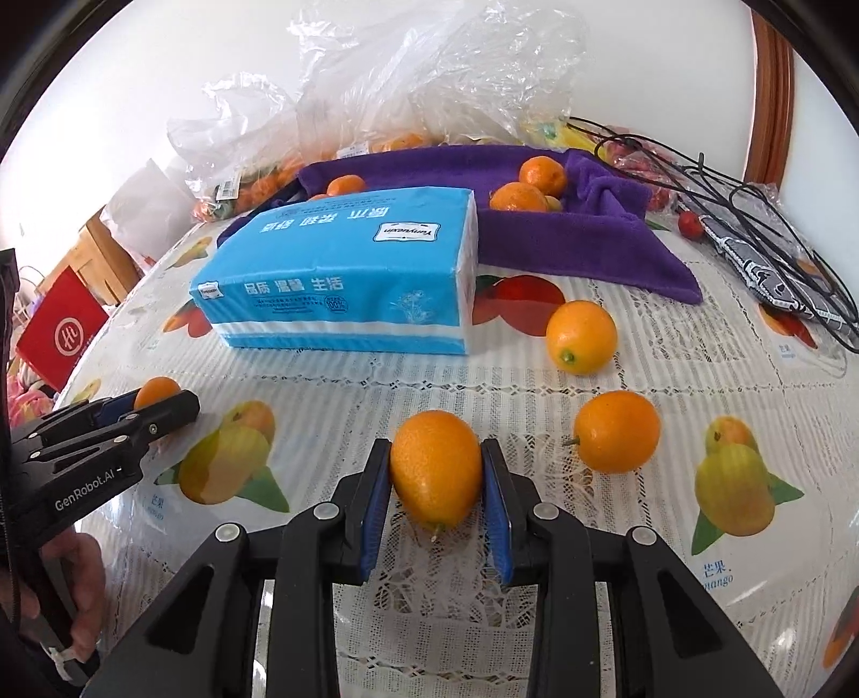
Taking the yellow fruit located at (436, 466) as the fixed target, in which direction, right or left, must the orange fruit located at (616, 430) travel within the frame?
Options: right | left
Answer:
left
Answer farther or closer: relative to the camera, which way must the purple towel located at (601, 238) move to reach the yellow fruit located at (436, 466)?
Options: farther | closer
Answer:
closer
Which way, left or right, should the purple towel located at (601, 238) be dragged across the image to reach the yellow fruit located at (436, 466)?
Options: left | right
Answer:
left
